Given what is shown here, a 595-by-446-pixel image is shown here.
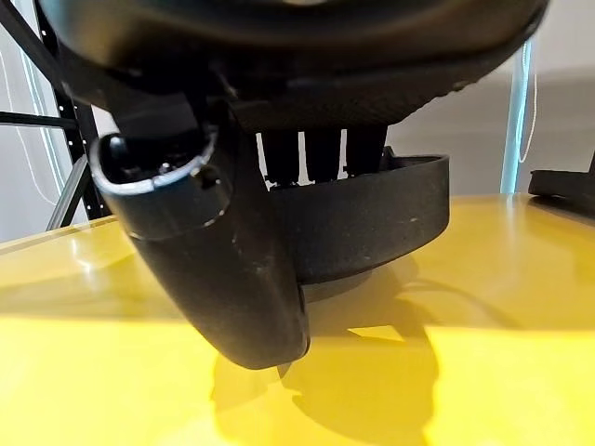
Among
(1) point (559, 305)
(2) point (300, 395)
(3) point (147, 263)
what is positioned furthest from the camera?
(1) point (559, 305)

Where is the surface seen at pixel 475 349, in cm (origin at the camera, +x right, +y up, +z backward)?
(6.5, -4.3, -10.3)

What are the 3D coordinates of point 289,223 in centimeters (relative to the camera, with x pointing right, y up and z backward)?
(-0.2, 0.2, -7.2)

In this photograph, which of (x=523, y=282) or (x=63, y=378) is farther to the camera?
(x=523, y=282)

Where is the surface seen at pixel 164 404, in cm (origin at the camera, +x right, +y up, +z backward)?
(-4.2, -5.5, -8.9)

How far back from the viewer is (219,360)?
10.5 centimetres

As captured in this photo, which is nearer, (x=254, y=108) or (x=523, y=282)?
(x=254, y=108)

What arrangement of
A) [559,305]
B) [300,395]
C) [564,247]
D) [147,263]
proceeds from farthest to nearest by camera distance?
1. [564,247]
2. [559,305]
3. [300,395]
4. [147,263]

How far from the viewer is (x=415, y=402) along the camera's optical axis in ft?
0.290

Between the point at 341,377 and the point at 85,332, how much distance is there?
0.121 metres

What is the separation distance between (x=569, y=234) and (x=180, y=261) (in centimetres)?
27.1

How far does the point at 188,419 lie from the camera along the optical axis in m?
0.083

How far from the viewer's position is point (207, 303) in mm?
65

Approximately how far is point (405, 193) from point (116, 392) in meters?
0.114

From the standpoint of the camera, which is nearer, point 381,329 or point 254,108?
point 254,108

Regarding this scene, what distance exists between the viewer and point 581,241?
19.2cm

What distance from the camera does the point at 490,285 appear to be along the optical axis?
144 mm

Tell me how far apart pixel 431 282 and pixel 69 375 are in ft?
0.549

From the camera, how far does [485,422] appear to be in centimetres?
7.6

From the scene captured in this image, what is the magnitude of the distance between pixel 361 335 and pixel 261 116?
90 mm

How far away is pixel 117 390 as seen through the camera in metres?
0.096

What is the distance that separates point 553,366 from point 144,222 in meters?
0.127

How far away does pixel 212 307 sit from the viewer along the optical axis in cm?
6.5
